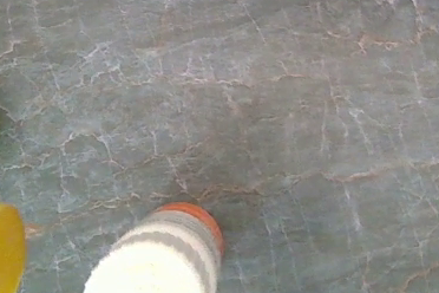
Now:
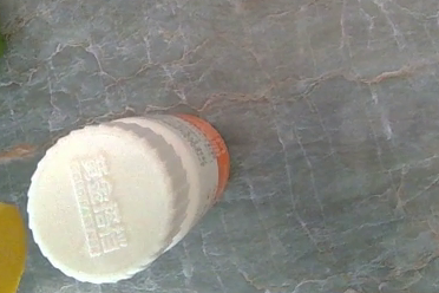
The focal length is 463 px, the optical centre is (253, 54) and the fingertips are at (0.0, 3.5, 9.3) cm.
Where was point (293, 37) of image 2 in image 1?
[281, 139]
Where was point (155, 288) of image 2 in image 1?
out of view
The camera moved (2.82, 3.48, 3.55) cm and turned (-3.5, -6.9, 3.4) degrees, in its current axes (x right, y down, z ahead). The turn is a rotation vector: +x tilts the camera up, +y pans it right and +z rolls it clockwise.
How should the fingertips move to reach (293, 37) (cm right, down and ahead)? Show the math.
In image 1: (281, 139)
Lens distortion: small
Corrected for the turn = (281, 139) rotated by (3.5, 6.9, -3.4) degrees = (341, 108)
Disparity in y = 108 - 37 = 71 px
Pixels from centre = 108 - 54 = 54 px
Depth = (focal length * move down - pixels from centre * move ahead) / disparity = (463 * 3.48 - 54 * 3.55) / 71 = (1611.24 - 191.7) / 71 = 1419.54 / 71 = 20.0 cm
Right of the camera = (x - centre x) * depth / focal length = (293 - 253) * 20.0 / 463 = 1.7 cm
Down from the camera = (y - centre y) * depth / focal length = (37 - 54) * 20.0 / 463 = -0.7 cm
From the fingertips = (right, down, depth) - fingertips = (1.7, -0.7, 20.0) - (0.0, 3.5, 9.3) = (1.7, -4.2, 10.7) cm
Would the fingertips close on that exact spot? no
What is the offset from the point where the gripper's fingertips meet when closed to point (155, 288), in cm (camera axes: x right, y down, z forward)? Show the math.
In image 1: out of view, so can't triangulate
Depth by eye ~ 19.7 cm
Right of the camera = (x - centre x) * depth / focal length = (155 - 253) * 19.7 / 463 = -4.2 cm
Down from the camera = (y - centre y) * depth / focal length = (288 - 54) * 19.7 / 463 = 10.0 cm
From the fingertips = (right, down, depth) - fingertips = (-4.2, 10.0, 19.7) - (0.0, 3.5, 9.3) = (-4.2, 6.5, 10.4) cm
Would the fingertips close on that exact spot? no
